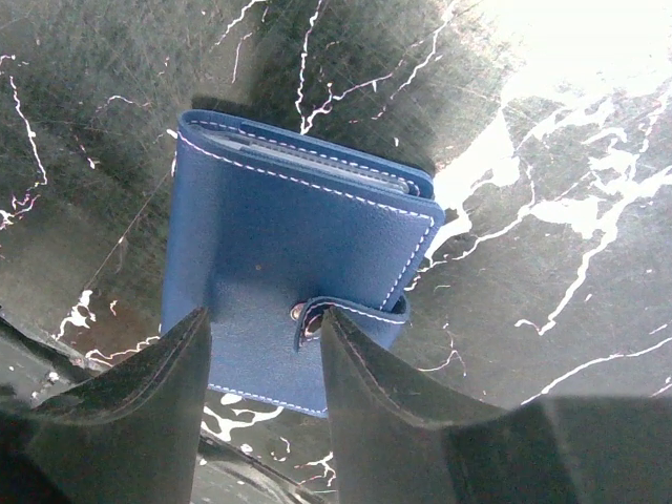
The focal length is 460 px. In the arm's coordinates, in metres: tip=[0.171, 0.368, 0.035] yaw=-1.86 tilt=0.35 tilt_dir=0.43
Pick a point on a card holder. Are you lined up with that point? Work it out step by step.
Card holder: pixel (308, 219)
Spot straight below the gripper: (248, 305)
Error right in the picture ≈ 0.019 m
Error up in the picture ≈ 0.035 m
Picture right, in the arm's axes = (cos(yaw), sin(yaw)) = (cos(-1.86), sin(-1.86)) = (-0.285, -0.958)
Picture up, in the arm's axes = (-sin(yaw), cos(yaw)) = (0.958, -0.285)
Move = error right * picture right + error up * picture up = 0.019 * (-0.285, -0.958) + 0.035 * (0.958, -0.285) = (0.028, -0.028) m
Target = tip + move = (0.171, 0.368) + (0.028, -0.028) = (0.199, 0.340) m
Length of the move = sqrt(0.028^2 + (-0.028)^2) = 0.040 m
Lined up (within 0.02 m)? 0.040 >= 0.02, so no
